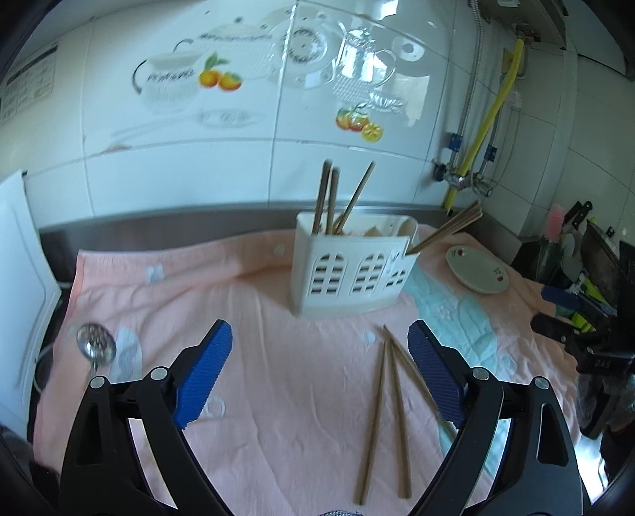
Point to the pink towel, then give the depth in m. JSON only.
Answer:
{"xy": [238, 318], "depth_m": 0.334}

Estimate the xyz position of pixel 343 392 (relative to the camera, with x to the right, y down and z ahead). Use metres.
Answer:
(0.029, 0.167, 0.267)

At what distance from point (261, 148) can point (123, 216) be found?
10.19 inches

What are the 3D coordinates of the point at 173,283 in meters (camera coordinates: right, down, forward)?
(-0.236, 0.044, 0.342)

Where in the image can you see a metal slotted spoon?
[95,349]

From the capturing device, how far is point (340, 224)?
0.340m

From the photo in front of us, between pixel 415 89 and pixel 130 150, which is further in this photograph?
pixel 415 89

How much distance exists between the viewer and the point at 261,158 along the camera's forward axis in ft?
1.185

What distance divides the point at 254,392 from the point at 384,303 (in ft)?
0.840

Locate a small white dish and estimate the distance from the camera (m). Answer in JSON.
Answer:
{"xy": [478, 270], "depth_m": 0.536}

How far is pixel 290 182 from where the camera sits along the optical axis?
40.5cm

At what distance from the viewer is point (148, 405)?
50mm

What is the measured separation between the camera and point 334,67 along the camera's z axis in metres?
0.304

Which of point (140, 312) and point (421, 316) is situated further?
point (421, 316)

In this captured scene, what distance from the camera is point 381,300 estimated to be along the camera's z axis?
0.393m

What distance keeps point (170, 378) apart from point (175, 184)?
35.3 centimetres

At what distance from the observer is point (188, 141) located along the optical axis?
0.298 m

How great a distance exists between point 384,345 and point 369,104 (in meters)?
0.398

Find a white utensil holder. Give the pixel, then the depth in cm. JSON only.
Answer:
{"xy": [351, 270], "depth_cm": 32.6}

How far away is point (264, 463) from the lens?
6.99 inches
